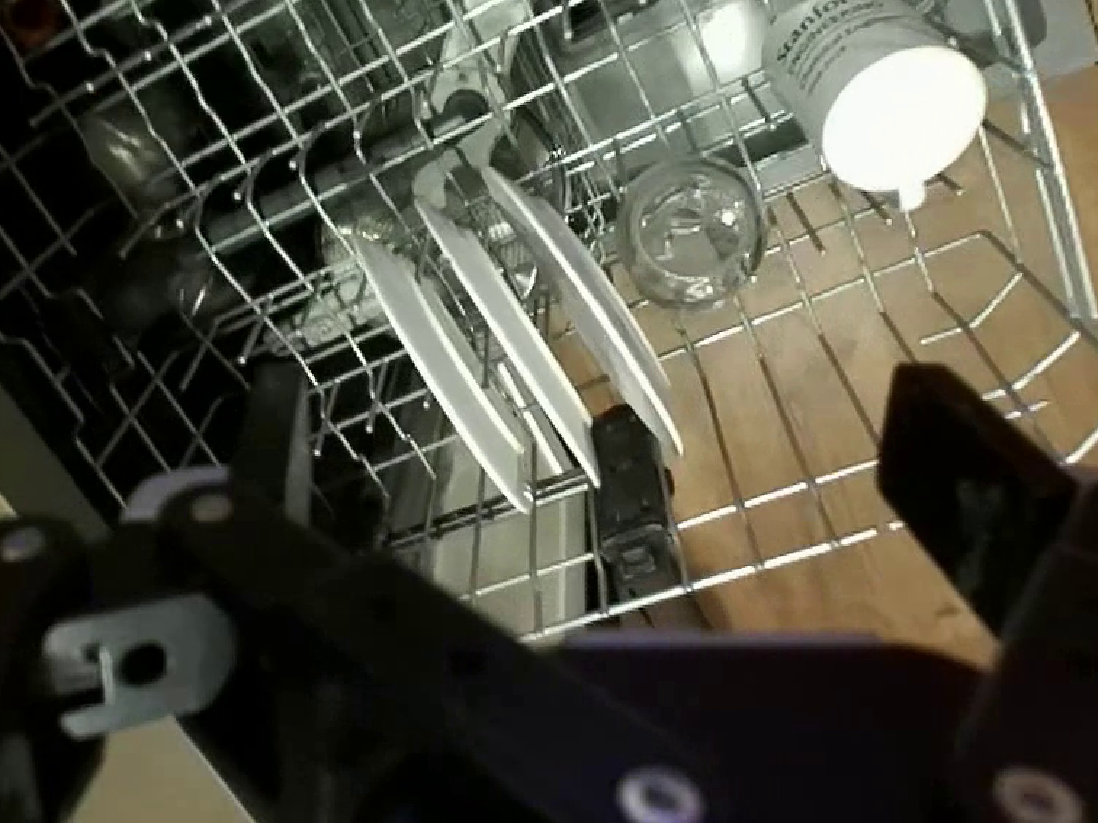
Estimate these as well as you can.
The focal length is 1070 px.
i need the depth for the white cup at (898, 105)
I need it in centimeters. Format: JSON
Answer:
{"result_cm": 52.7}
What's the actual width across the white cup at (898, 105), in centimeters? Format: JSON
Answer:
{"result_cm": 8.1}
